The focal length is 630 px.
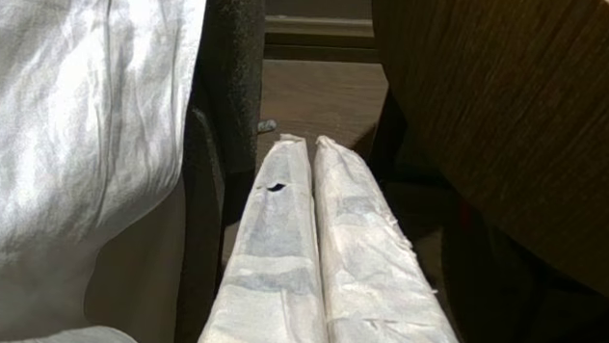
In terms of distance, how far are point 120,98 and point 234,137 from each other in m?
0.388

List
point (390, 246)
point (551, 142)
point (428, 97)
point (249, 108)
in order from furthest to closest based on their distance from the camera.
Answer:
1. point (249, 108)
2. point (428, 97)
3. point (551, 142)
4. point (390, 246)

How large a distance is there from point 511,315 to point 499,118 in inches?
22.18

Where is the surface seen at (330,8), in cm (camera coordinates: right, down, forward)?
(3.8, -23.8, 93.1)

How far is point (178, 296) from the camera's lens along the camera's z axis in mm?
421

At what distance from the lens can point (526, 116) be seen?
0.865 ft

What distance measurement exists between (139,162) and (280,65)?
32.01 inches

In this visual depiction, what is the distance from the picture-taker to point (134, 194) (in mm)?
214

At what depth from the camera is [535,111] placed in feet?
0.845

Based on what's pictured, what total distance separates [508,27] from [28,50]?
171 millimetres

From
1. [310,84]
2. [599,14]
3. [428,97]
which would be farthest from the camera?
[310,84]

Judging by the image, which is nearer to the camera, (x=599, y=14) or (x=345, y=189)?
(x=345, y=189)

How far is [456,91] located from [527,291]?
0.549m

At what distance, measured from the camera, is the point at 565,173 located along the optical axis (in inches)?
10.55

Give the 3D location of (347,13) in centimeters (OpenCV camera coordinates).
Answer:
(6.3, -23.5, 95.0)

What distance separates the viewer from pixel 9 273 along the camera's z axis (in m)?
0.166

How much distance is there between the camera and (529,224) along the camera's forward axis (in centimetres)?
31.1

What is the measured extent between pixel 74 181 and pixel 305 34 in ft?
2.663

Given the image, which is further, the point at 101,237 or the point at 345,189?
the point at 101,237

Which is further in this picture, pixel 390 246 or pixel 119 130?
pixel 119 130

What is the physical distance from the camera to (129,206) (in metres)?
0.214

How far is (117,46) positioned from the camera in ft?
0.709

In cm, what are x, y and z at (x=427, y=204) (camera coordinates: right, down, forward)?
(15.9, 4.5, 83.2)
